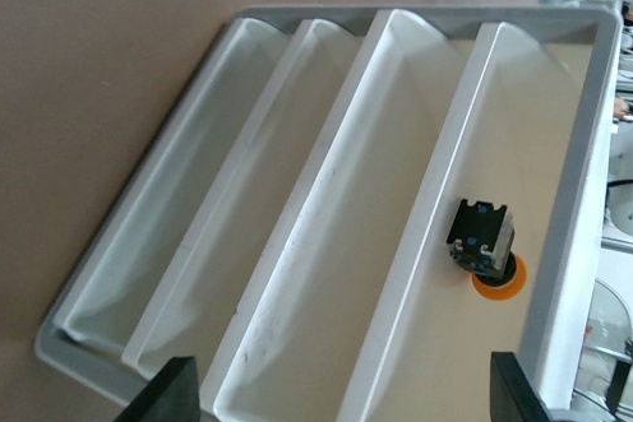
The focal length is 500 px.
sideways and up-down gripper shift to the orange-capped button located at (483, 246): right 6.9 cm, up 1.4 cm
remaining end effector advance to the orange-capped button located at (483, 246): 11.3 cm
